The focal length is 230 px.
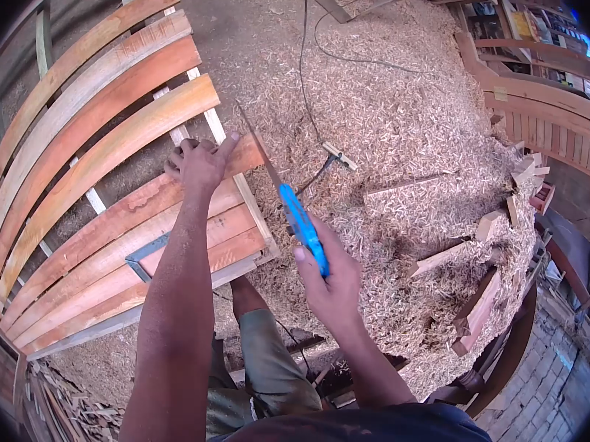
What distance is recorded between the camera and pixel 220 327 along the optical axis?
1.096m

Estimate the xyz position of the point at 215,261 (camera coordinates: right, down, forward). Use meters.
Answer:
(-0.216, 0.110, 0.585)

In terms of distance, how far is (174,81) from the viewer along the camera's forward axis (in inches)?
13.51

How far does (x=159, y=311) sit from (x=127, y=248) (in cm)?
40.6

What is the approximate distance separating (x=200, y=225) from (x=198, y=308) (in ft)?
0.410

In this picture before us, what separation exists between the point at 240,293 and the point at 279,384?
351mm

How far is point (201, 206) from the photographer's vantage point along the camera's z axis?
1.077ft

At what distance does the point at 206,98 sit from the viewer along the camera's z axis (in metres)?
0.357

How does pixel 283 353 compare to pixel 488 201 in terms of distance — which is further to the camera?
pixel 488 201

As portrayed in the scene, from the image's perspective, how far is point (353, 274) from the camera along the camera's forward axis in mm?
268

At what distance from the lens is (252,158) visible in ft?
1.479

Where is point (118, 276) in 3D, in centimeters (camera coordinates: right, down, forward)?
(-50.2, 15.3, 48.2)

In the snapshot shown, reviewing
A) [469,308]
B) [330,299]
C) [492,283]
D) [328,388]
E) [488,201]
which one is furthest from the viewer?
[328,388]

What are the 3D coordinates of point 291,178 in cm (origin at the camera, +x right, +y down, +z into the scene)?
(-1.2, -15.1, 80.7)

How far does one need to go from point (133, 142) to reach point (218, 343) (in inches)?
24.73

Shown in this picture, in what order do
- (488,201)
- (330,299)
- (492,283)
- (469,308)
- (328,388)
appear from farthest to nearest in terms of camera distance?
(328,388), (488,201), (492,283), (469,308), (330,299)

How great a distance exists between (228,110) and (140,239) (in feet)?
1.754

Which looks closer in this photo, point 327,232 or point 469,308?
point 327,232

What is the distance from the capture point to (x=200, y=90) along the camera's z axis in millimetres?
347

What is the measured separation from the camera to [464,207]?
62.6 centimetres

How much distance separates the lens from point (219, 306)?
3.574ft

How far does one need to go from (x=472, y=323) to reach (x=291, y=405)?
0.463 metres
